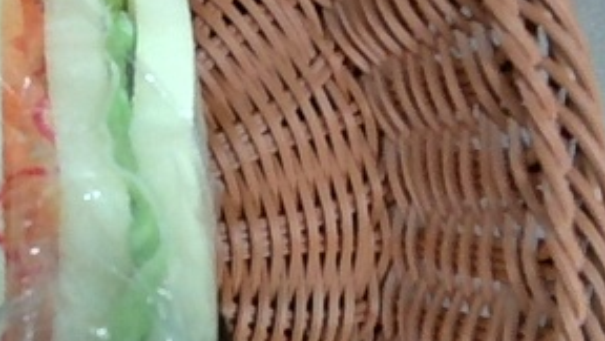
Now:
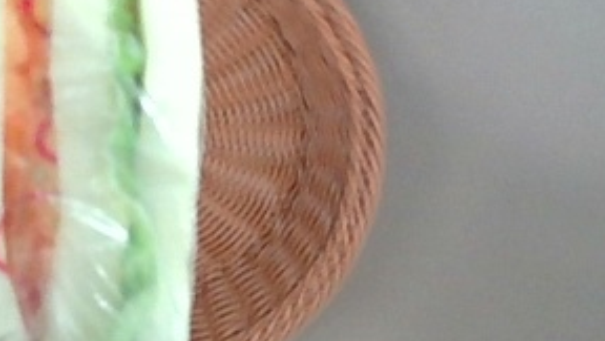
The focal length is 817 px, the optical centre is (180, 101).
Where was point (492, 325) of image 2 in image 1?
out of view
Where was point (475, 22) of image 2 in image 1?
out of view
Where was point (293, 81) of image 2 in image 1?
[374, 312]
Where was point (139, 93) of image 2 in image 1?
moved
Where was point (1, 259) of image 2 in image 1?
moved
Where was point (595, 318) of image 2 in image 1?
out of view
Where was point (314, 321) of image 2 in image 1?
out of view
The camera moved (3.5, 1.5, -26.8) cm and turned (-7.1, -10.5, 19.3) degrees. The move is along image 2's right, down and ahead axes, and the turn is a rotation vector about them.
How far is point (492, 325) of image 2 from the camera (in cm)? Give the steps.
Match in image 1: out of view, so can't triangulate
Estimated depth ~ 50.7 cm
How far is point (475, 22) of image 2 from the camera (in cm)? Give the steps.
Match in image 1: out of view, so can't triangulate
Estimated depth ~ 46.4 cm
